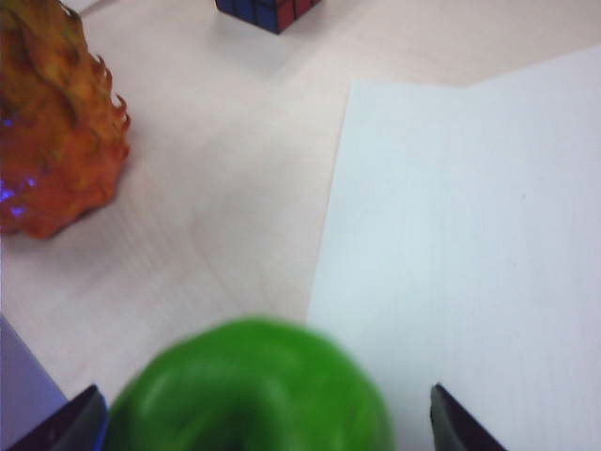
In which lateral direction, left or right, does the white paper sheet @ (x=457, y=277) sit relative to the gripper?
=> right
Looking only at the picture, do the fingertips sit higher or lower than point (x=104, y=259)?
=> The fingertips are lower in the picture.
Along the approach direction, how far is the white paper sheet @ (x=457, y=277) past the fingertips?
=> Still 8.8 centimetres.
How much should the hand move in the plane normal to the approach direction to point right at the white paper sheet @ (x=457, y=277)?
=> It's 7.4 centimetres to the right and 3.7 centimetres down in the gripper's frame.
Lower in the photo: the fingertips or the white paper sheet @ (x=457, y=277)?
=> The fingertips are lower in the photo.
